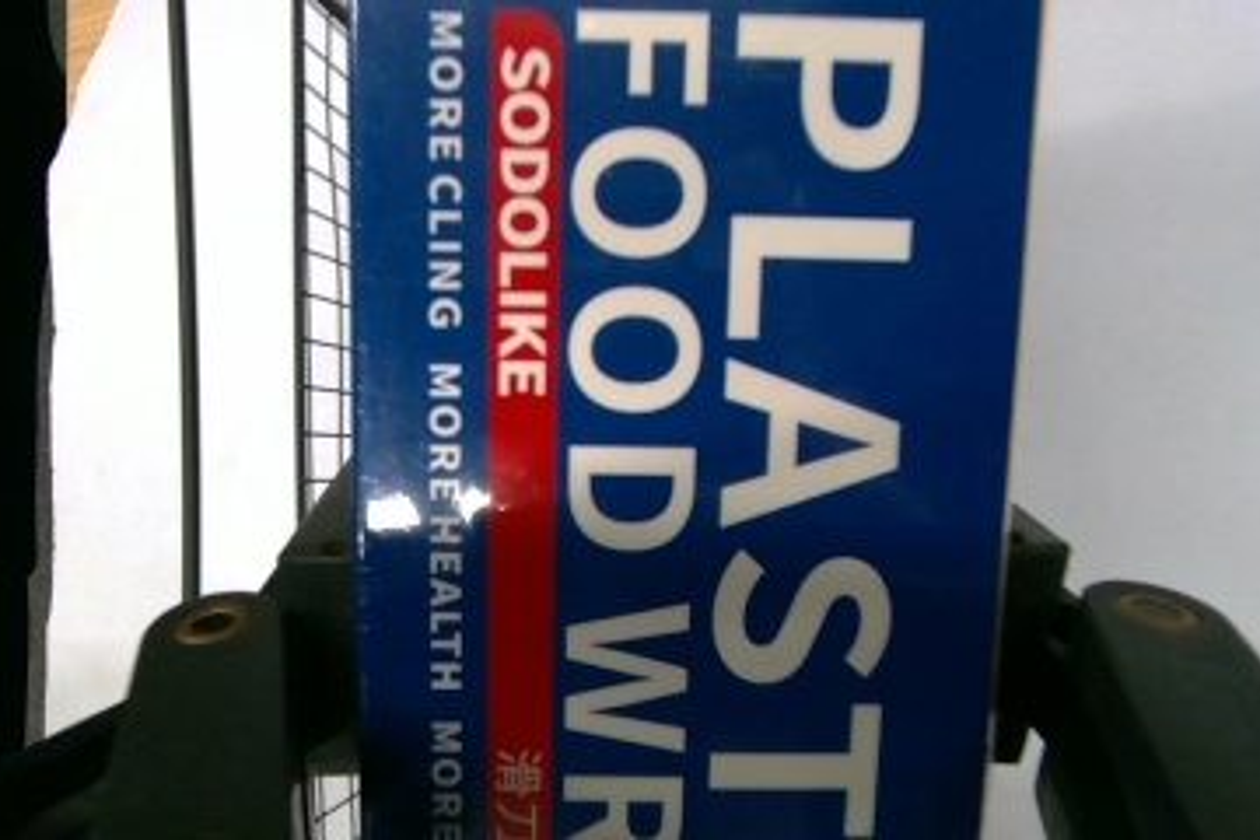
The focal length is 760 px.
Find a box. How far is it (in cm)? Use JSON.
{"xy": [698, 421], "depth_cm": 6.4}
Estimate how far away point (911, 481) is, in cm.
6.5
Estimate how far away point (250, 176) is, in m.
0.32
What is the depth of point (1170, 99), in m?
0.20
